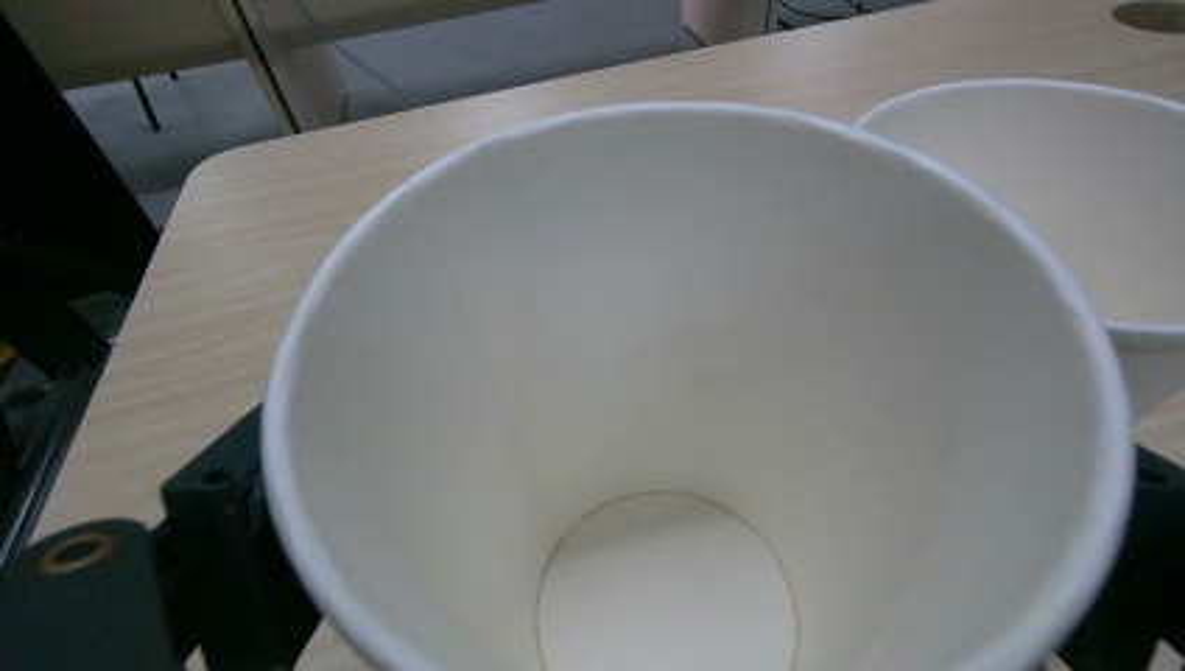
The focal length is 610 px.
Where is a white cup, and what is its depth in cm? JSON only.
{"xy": [697, 423], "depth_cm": 14.7}
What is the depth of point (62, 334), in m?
1.109
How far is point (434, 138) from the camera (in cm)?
33.2
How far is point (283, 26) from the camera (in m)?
1.343
